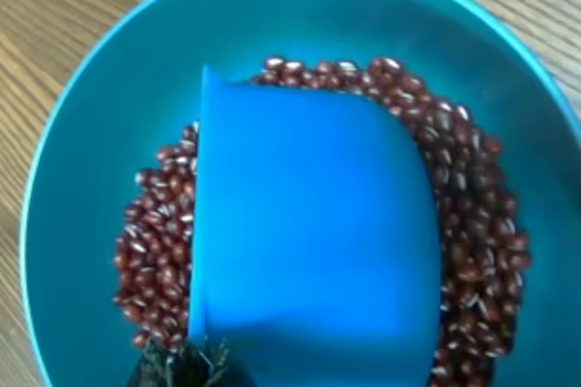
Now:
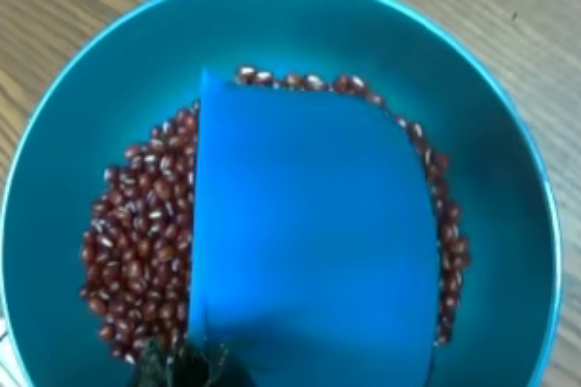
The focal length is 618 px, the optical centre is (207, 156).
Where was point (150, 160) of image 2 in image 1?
[182, 161]
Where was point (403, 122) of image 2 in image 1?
[445, 106]
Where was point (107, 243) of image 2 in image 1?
[140, 249]
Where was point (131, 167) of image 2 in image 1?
[163, 170]
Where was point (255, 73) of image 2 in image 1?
[284, 63]
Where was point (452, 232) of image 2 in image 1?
[507, 227]
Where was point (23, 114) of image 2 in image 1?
hidden
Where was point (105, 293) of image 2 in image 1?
[139, 299]
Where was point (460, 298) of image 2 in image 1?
[521, 303]
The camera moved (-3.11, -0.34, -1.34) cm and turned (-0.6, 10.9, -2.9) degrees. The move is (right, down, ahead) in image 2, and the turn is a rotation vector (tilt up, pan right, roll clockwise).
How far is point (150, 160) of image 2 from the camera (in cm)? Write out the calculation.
Match in image 1: (182, 161)
Lens distortion: small
Without the rotation = (182, 161) rotated by (0.6, -10.9, 2.9) degrees = (62, 150)
Shift in x = 62 - 150 = -88 px
Pixels from centre = 62 - 207 = -145 px
Depth = (focal length * move right - pixels from centre * move ahead) / shift = (618 * (-3.11) - (-145) * (-1.34)) / (-88) = (-1921.98 - 194.3) / (-88) = -2116.28 / (-88) = 24.0 cm
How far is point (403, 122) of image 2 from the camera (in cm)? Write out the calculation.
Match in image 1: (445, 106)
Lens distortion: small
Without the rotation = (445, 106) rotated by (0.6, -10.9, 2.9) degrees = (320, 111)
Shift in x = 320 - 403 = -83 px
Pixels from centre = 320 - 207 = 113 px
Depth = (focal length * move right - pixels from centre * move ahead) / shift = (618 * (-3.11) - 113 * (-1.34)) / (-83) = (-1921.98 - (-151.42)) / (-83) = -1770.56 / (-83) = 21.3 cm
